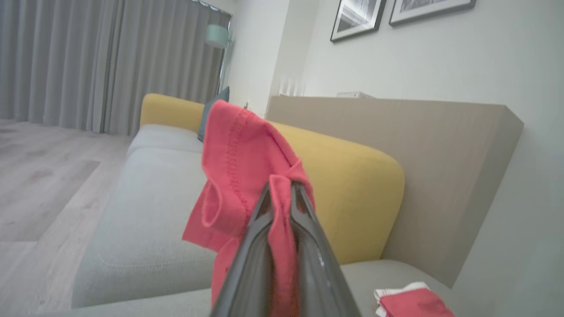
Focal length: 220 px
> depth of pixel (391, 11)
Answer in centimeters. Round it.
approx. 119 cm
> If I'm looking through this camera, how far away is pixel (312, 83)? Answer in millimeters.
approx. 1785 mm
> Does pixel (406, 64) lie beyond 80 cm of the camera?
yes
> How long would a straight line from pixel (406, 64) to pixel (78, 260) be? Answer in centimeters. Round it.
approx. 172 cm
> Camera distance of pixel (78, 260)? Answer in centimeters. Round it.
approx. 79 cm
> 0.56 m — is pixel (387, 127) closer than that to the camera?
no
